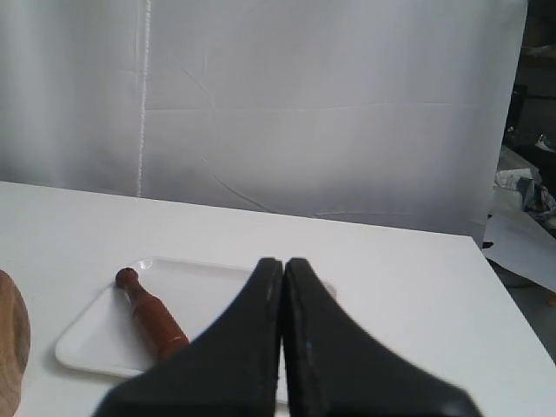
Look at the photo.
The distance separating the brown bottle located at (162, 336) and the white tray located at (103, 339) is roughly 0.07 m.
